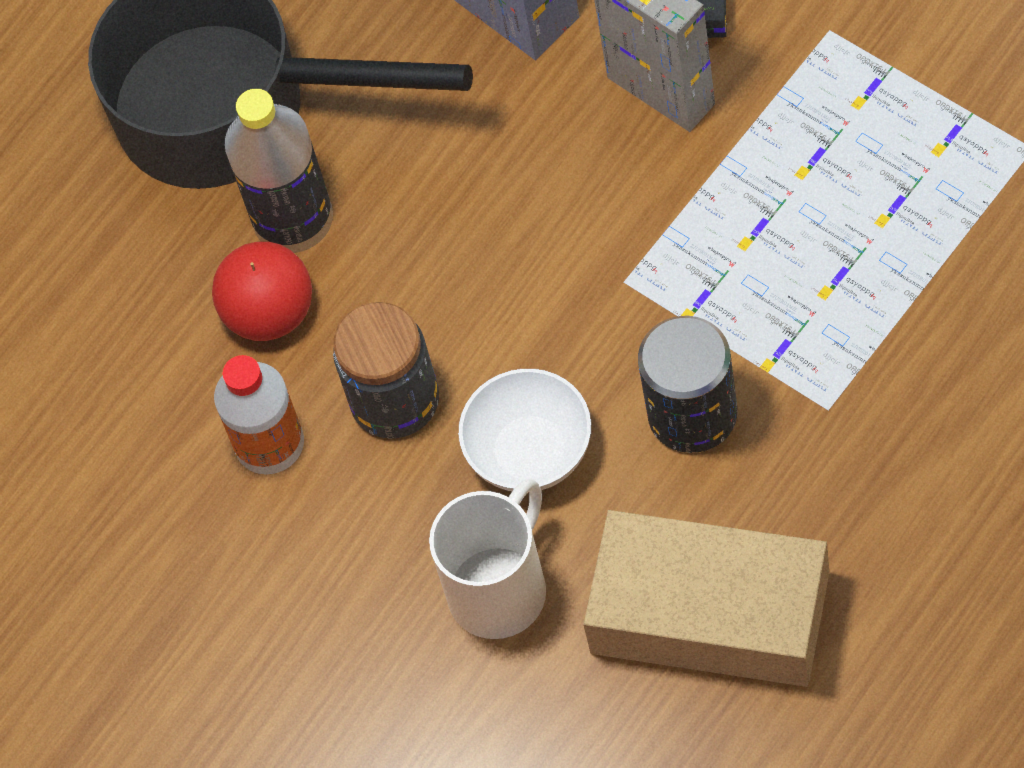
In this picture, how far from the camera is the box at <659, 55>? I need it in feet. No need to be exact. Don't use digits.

ten feet

